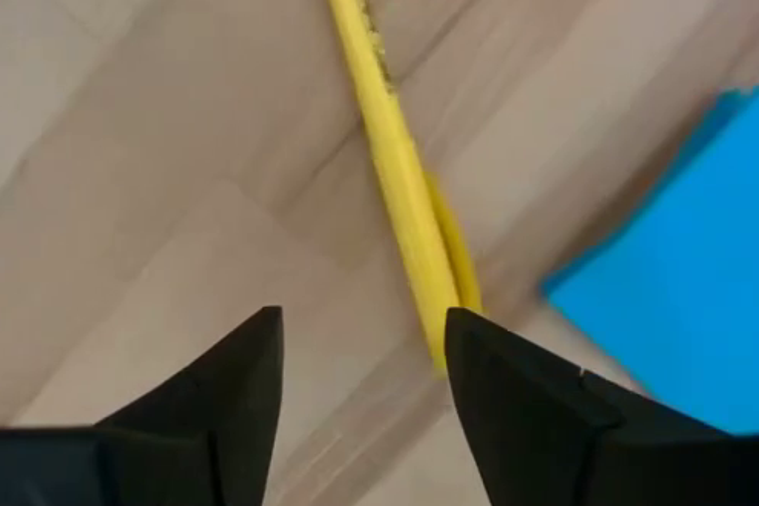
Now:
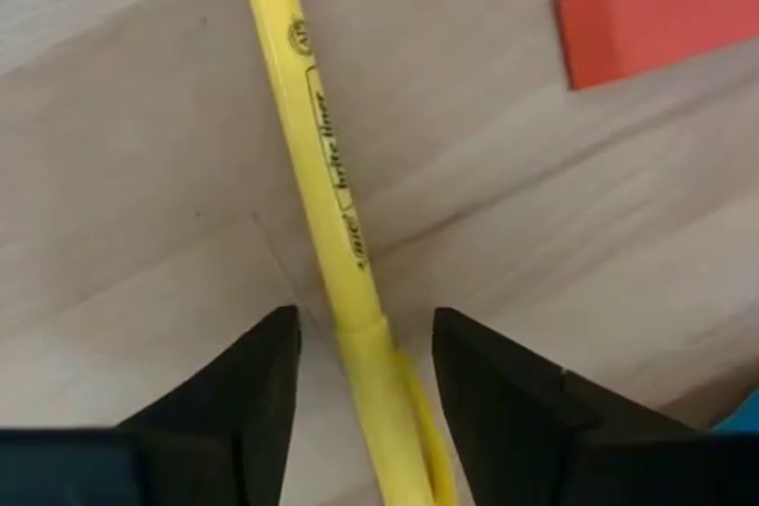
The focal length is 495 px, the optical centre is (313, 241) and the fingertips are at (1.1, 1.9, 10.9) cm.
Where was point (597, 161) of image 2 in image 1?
[466, 23]
